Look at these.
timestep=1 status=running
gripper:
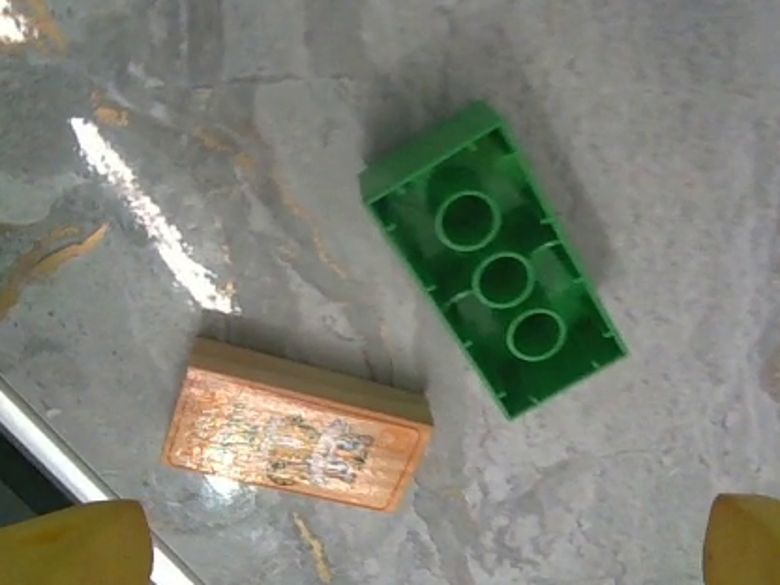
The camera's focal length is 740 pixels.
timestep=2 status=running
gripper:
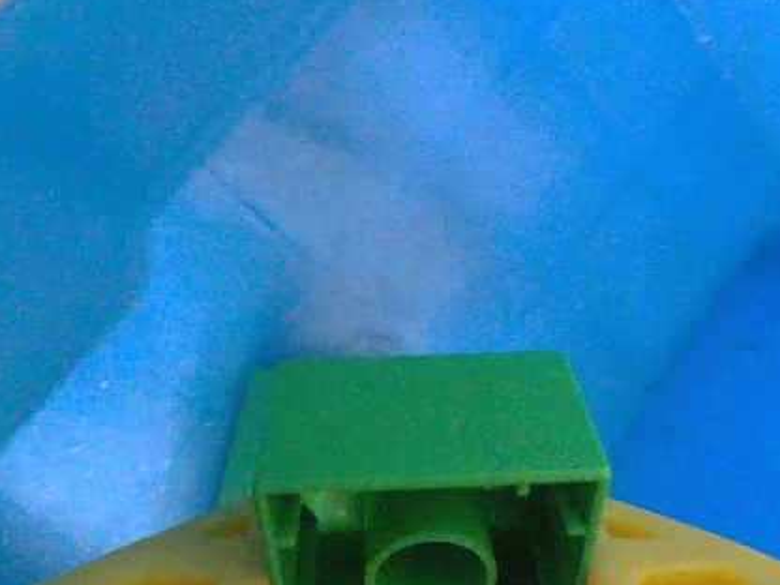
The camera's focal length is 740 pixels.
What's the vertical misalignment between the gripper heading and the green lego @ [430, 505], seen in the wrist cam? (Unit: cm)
1.8 centimeters up

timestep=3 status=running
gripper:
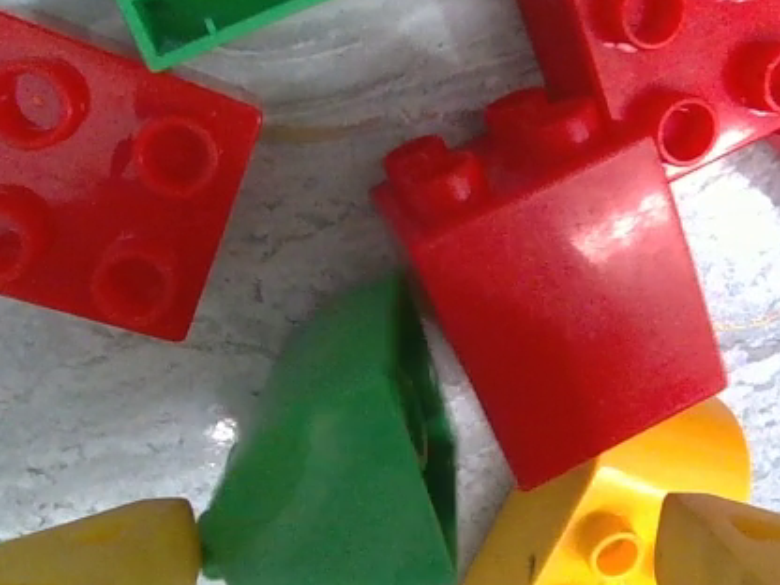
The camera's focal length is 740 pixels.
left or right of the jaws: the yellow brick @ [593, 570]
Right

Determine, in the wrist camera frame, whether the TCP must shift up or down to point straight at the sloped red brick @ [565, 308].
Up

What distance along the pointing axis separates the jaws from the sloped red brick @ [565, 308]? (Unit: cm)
0.9 centimeters

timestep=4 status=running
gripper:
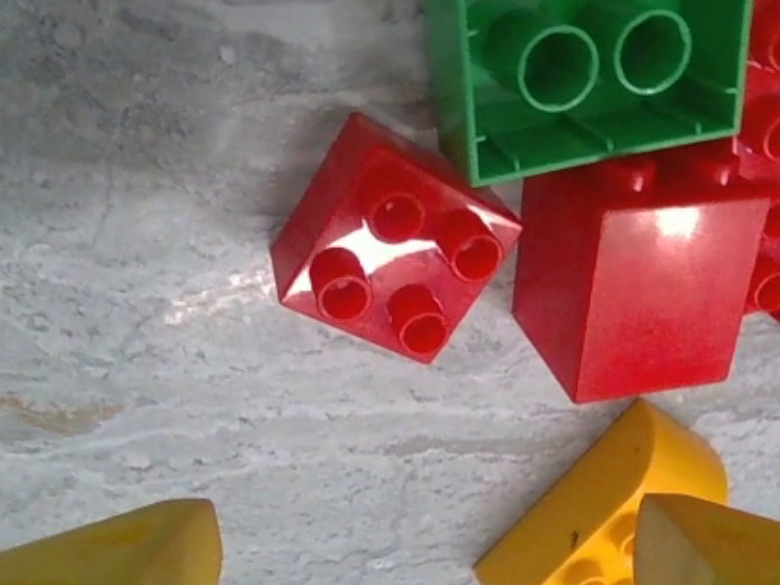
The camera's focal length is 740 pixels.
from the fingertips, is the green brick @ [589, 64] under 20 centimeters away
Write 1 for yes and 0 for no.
1

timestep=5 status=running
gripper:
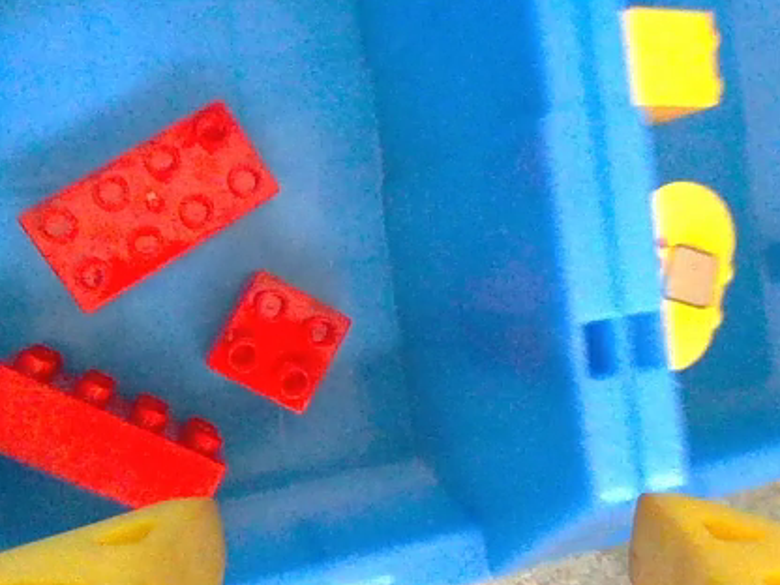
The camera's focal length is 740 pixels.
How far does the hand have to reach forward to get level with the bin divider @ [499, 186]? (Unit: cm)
8.8 centimeters

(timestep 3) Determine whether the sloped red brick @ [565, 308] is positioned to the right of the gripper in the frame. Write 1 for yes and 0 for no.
1

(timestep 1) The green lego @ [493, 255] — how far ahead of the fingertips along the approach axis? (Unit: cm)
7.1 centimeters

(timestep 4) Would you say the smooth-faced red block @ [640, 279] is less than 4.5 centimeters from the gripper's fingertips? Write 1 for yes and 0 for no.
0

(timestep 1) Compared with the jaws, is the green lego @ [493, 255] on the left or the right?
Right

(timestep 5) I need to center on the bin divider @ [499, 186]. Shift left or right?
Right

